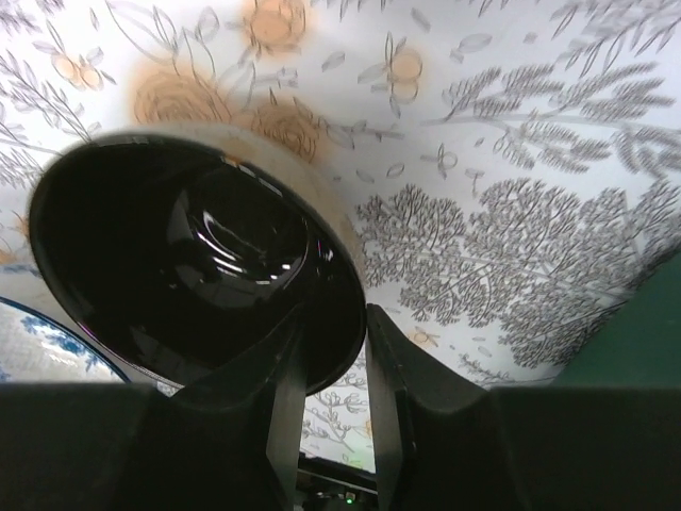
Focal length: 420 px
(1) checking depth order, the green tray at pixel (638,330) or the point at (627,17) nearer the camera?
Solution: The point at (627,17) is closest.
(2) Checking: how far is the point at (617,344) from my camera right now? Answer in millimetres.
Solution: Its depth is about 168 millimetres.
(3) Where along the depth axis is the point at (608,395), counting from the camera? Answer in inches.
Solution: Depth: 1.3 inches.
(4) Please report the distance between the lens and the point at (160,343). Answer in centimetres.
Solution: The point at (160,343) sits about 16.3 centimetres away.
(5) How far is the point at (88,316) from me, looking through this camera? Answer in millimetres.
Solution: Somewhere near 150 millimetres.
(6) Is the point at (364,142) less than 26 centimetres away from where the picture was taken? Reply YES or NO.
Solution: YES
